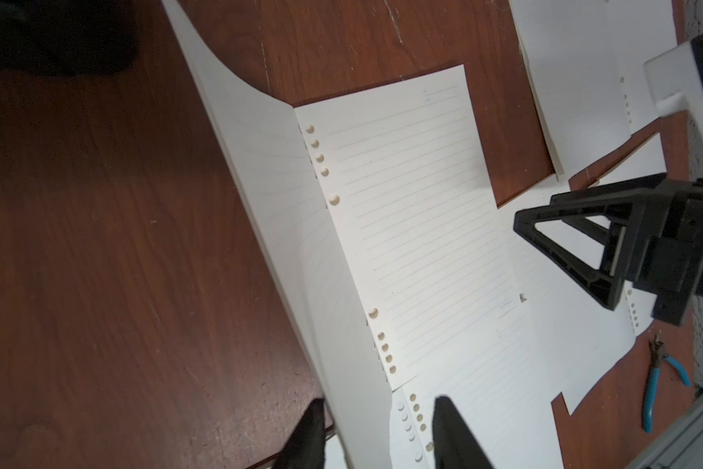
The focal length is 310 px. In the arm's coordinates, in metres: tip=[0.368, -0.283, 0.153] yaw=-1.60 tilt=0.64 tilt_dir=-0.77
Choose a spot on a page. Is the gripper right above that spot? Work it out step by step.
Page: pixel (391, 139)
Spot straight below the gripper: (297, 303)
Gap right in the picture: about 0.071 m
Gap up in the picture: about 0.114 m
Picture right, in the arm's axes = (cos(yaw), sin(yaw)) = (cos(-1.60), sin(-1.60)) = (-0.029, -1.000)
Picture up, in the arm's axes = (-sin(yaw), cos(yaw)) = (1.000, -0.029)
Move = gap right * picture right + gap up * picture up = 0.071 * (-0.029, -1.000) + 0.114 * (1.000, -0.029) = (0.112, -0.074) m
New position = tip + move = (0.368, -0.283) + (0.112, -0.074) = (0.480, -0.357) m
Length of the move = sqrt(0.112^2 + (-0.074)^2) = 0.134 m
Lined up (within 0.02 m)? 0.134 >= 0.02, so no
